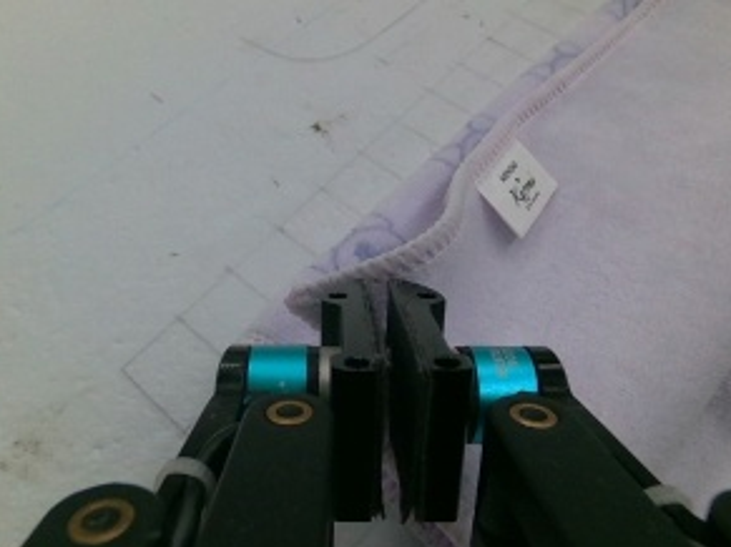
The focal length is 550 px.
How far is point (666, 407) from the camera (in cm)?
13.5
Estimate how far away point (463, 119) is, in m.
0.185
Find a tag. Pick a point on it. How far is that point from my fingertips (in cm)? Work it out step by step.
Where the fingertips would meet: at (373, 332), depth ≈ 11.2 cm
Tag: at (518, 191), depth ≈ 16.6 cm
Forward = object depth - fingertip depth = 16.6 - 11.2 = 5.4 cm
Right of the fingertips ≈ 5.0 cm
Down from the fingertips ≈ -4.0 cm
Straight-line distance = √(forward² + right² + down²) = √(5.4² + 5.0² + (-4.0)²) = 8.4 cm
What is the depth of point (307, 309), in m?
0.132
